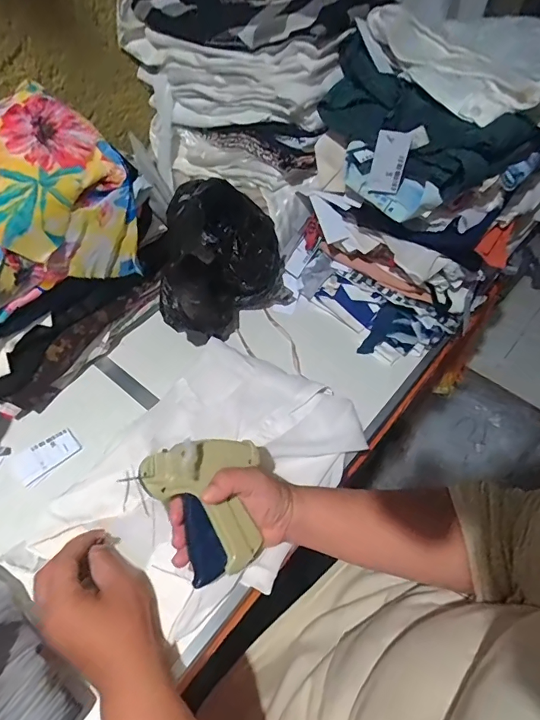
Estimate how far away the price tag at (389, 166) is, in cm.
49.5
